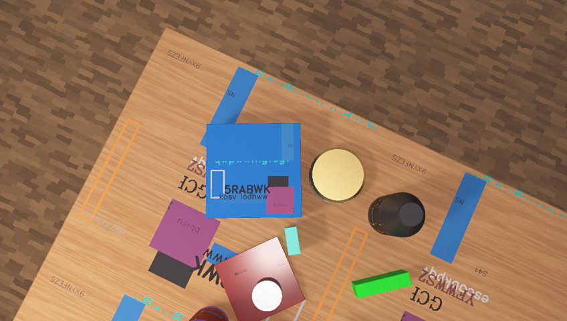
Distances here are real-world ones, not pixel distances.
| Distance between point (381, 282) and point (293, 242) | 0.143 m |
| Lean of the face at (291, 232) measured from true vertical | 90 degrees |
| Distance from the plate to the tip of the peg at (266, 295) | 0.049 m |
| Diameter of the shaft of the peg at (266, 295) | 0.042 m |
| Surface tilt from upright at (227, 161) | 90 degrees |
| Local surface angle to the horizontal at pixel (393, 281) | 0 degrees |
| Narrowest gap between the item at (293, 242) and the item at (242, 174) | 0.013 m |
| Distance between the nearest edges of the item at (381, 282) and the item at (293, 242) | 0.092 m |
